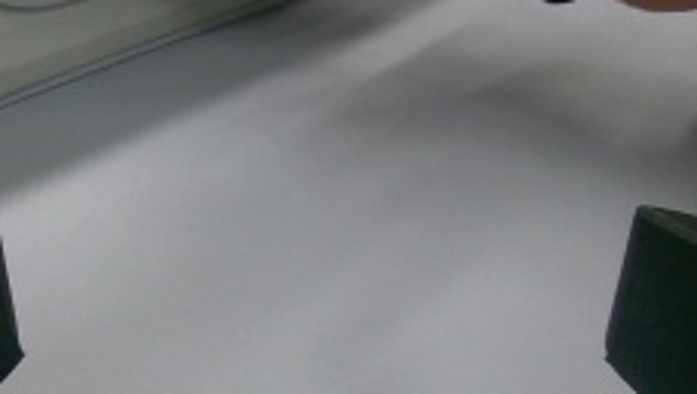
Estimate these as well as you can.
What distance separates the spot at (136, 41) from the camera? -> 0.265 m.
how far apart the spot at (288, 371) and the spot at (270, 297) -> 0.025 m.
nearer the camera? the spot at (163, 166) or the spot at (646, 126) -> The spot at (163, 166).
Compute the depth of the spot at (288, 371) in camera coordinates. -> 0.172 m.
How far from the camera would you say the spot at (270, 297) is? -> 0.190 m.
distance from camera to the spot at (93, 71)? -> 0.259 m.
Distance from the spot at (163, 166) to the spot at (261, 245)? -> 0.050 m.
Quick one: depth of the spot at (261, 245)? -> 0.205 m.
